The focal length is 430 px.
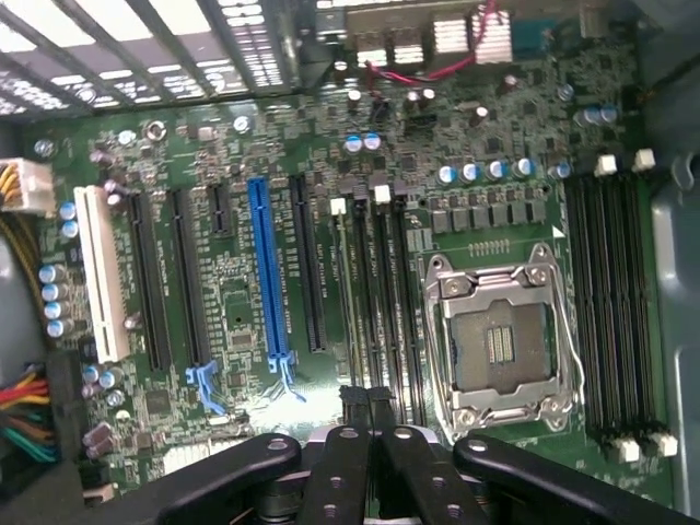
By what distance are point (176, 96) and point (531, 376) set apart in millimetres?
233

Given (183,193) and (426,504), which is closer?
(426,504)

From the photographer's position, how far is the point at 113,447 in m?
0.225

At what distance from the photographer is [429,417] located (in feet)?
0.755

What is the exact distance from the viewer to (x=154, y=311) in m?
0.219

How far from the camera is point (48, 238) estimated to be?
21.9 cm

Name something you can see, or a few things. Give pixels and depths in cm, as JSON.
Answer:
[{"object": "processor socket", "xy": [502, 339], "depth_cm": 22.9}]

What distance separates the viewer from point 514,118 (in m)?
0.227

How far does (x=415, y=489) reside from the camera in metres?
0.080

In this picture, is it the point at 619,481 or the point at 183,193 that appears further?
the point at 619,481

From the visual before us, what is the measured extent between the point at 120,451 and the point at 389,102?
8.89 inches

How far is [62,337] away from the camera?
0.220 m

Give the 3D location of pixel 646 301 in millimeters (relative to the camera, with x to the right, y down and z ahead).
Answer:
(161, 18, 230)

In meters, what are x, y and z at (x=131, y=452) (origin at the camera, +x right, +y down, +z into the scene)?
(-0.115, 0.098, 0.225)

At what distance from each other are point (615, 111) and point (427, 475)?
0.723 ft

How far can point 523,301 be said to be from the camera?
0.223 meters

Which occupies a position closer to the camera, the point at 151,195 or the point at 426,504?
the point at 426,504

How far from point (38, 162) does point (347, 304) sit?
0.174 meters
